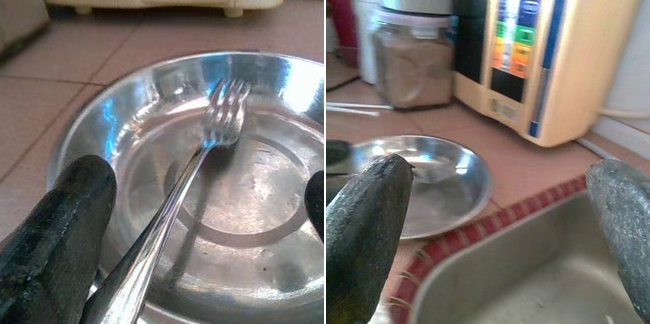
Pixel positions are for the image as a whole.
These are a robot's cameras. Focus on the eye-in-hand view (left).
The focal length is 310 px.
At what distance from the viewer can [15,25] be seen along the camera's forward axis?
0.25 m

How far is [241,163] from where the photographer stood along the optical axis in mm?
166

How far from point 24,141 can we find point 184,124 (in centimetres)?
10.0

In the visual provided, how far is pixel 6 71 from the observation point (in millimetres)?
265

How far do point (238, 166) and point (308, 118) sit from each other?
58 millimetres

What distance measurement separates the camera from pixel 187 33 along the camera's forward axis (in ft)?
0.94

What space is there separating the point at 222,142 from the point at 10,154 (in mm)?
127

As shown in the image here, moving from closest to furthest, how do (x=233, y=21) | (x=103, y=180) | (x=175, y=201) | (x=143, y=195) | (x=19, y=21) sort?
(x=103, y=180), (x=175, y=201), (x=143, y=195), (x=19, y=21), (x=233, y=21)

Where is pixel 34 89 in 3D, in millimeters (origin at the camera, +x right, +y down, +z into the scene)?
(-96, -55, 243)

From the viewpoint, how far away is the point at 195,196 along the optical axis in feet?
0.50

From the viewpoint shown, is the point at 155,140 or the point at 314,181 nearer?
the point at 314,181

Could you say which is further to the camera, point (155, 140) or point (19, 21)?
point (19, 21)

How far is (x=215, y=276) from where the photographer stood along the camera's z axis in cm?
12.4

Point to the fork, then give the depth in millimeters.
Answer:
(218, 126), 167 millimeters

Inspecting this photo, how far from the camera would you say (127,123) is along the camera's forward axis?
0.18m

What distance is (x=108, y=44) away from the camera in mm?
283

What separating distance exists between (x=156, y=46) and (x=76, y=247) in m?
0.24

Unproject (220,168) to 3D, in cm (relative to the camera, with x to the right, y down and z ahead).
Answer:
(3.2, 0.4, 16.5)
